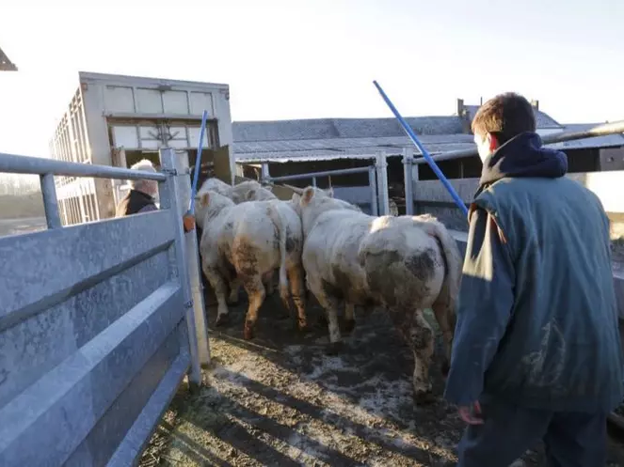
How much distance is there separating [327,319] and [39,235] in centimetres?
410

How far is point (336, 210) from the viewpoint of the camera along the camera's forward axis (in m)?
5.11

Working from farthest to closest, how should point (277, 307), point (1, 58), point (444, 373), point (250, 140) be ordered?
point (250, 140)
point (1, 58)
point (277, 307)
point (444, 373)

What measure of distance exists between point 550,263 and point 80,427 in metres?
1.95

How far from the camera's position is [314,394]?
358cm

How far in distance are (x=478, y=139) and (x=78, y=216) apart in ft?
30.8

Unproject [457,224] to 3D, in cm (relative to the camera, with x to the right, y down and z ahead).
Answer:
(160, -10, 440)

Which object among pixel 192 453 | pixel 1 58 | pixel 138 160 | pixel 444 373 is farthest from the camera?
pixel 138 160

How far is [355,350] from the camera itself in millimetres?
4448

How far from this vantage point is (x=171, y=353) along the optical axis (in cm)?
316

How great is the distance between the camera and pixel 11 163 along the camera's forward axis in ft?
4.74

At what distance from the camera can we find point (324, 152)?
55.7 ft

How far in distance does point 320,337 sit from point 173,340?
2.09 m

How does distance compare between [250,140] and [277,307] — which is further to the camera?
[250,140]

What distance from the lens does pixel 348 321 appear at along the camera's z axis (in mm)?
5003

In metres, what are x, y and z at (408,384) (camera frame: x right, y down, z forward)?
(0.86, 1.36, 3.62)

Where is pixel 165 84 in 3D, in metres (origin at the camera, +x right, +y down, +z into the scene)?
(-2.71, -2.76, 7.56)

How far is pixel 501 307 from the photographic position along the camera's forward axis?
1553 millimetres

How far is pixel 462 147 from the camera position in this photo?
1870 cm

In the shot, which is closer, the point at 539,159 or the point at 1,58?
the point at 539,159

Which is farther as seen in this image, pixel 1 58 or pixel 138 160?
pixel 138 160

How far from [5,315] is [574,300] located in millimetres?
2004

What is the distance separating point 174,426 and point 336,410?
4.21 feet
